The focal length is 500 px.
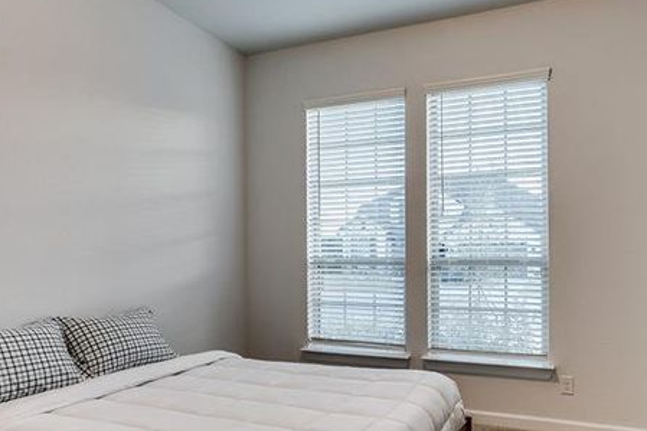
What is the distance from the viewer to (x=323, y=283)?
4.06m

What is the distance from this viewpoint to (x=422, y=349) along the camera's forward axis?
3.58 metres

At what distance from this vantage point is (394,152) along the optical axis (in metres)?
3.80

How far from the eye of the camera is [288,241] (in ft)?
13.8

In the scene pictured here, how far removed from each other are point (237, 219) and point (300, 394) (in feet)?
7.57

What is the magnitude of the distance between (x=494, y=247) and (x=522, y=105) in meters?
0.98

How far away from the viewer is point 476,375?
11.1 ft

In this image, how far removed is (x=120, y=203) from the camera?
3.30 metres

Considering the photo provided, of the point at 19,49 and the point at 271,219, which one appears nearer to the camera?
the point at 19,49

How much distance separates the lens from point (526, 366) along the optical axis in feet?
10.4

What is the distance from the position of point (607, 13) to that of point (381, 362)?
2.83 m

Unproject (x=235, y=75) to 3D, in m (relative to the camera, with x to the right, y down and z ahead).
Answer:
(-0.69, -1.13, 4.38)

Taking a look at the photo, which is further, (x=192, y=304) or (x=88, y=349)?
(x=192, y=304)

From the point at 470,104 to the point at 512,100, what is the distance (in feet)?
0.95

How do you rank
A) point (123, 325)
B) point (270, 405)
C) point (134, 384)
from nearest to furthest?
point (270, 405), point (134, 384), point (123, 325)

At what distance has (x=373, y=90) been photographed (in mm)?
3884

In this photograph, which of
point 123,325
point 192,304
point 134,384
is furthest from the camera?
point 192,304

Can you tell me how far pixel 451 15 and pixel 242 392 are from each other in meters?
2.88

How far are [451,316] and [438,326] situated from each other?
124 mm

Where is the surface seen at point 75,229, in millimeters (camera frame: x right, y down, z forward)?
(-1377, 101, 3020)

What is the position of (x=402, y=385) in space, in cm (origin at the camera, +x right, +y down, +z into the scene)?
(38, 80, 226)

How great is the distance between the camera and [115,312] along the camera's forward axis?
3.21m

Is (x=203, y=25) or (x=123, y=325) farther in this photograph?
(x=203, y=25)
